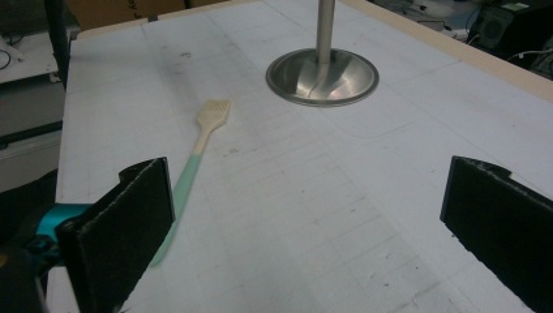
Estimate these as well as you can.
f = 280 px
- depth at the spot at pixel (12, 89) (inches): 63.6
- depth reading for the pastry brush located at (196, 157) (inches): 10.8
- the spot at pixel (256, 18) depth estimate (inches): 20.8
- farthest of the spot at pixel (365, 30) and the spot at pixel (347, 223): spot at pixel (365, 30)
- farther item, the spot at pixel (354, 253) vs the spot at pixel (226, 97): spot at pixel (226, 97)
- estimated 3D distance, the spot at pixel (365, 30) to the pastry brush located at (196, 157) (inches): 14.4
